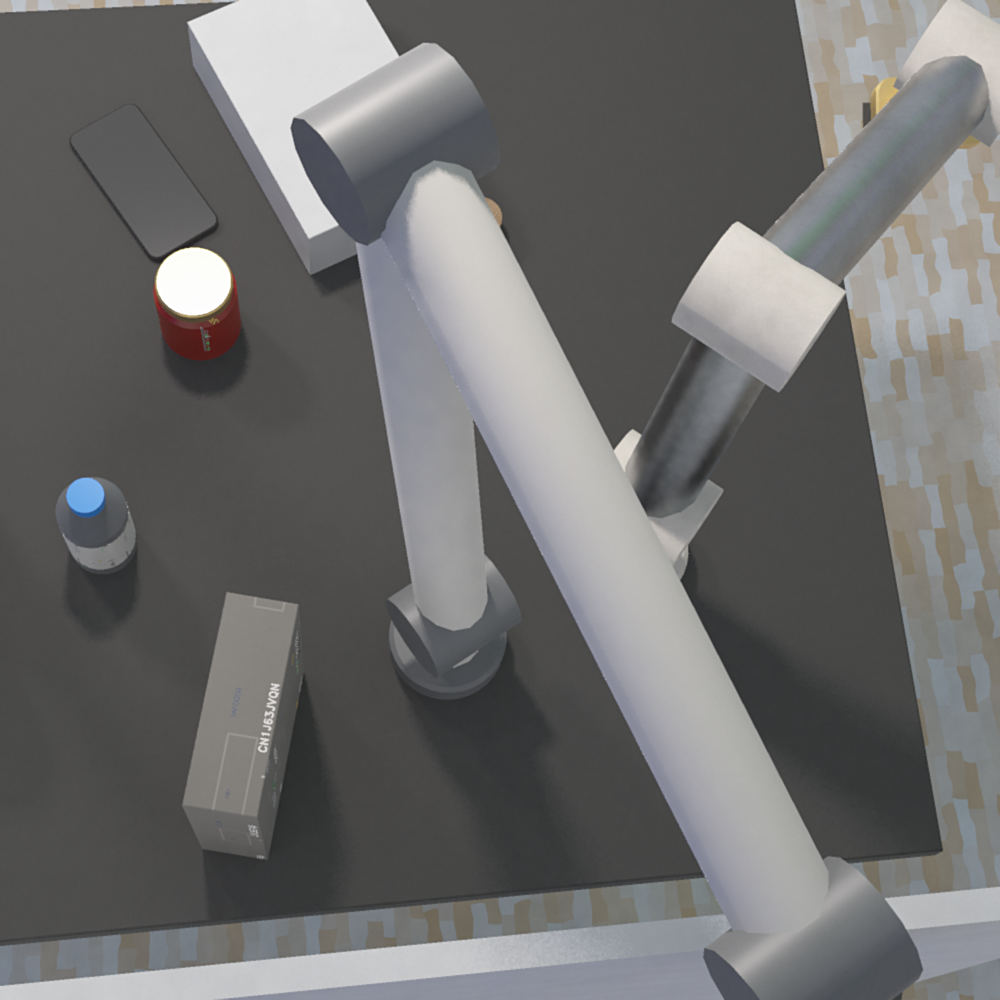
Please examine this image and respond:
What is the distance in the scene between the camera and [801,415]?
1793mm

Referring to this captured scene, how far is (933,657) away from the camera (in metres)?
2.686

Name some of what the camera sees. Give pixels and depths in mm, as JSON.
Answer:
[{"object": "bottle", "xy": [96, 525], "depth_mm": 1598}, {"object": "phone", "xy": [143, 182], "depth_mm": 1806}]

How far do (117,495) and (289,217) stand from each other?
12.59 inches

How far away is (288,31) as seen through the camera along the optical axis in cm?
179.1

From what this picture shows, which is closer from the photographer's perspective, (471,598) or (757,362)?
(757,362)

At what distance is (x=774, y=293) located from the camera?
129.9cm

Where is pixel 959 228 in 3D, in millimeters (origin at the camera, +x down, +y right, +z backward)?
(-407, 688, -2902)

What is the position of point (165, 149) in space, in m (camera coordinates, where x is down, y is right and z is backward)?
(-0.329, -0.314, -1.819)

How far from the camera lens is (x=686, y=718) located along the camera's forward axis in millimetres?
991

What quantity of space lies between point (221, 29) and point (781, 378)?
0.739 m

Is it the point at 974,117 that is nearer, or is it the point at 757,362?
the point at 757,362

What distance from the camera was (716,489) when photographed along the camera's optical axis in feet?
5.128

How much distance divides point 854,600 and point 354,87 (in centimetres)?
87.6

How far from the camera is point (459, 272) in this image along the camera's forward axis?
1.006 metres

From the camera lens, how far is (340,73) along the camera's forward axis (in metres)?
1.781

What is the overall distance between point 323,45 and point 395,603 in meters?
0.557

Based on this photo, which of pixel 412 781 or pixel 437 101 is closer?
pixel 437 101
